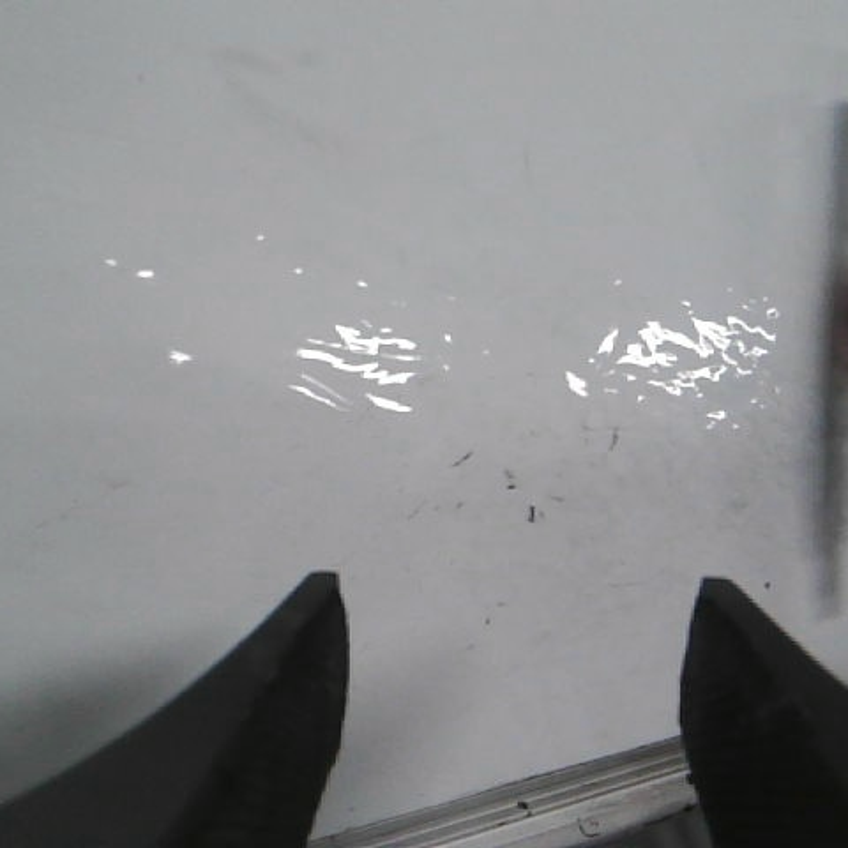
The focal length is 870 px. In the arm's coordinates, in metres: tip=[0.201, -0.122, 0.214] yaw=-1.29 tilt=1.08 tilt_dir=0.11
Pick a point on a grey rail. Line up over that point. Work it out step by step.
Grey rail: pixel (628, 788)
Going straight down, the gripper lands at: (362, 815)
Error right in the image ≈ 0.067 m
Error up in the image ≈ 0.014 m
Image right, in the arm's axes = (cos(yaw), sin(yaw)) = (cos(-1.29), sin(-1.29)) = (0.277, -0.961)
Image up, in the arm's axes = (-sin(yaw), cos(yaw)) = (0.961, 0.277)
Move = error right × image right + error up × image up = 0.067 × (0.277, -0.961) + 0.014 × (0.961, 0.277) = (0.032, -0.061) m
Goal = tip + move = (0.201, -0.122) + (0.032, -0.061) = (0.233, -0.183) m
Length of the move = √(0.032² + (-0.061)²) = 0.069 m
Lined up before the move (within 0.02 m)? 0.069 ≥ 0.02, so no
